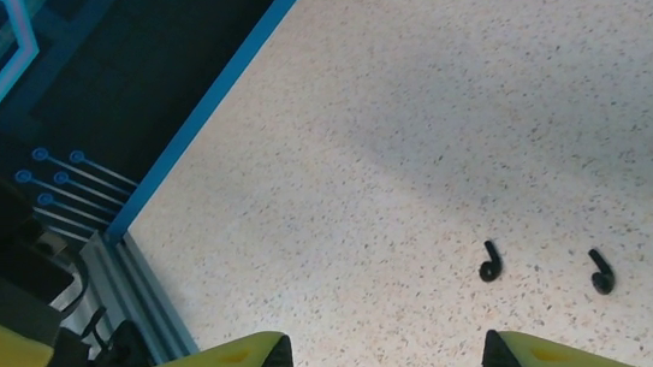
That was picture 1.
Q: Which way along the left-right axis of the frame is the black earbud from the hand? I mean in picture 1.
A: right
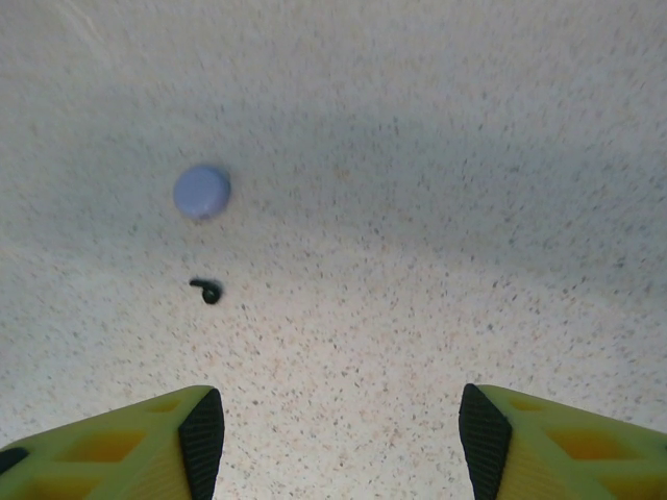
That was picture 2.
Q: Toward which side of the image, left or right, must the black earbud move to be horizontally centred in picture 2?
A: right
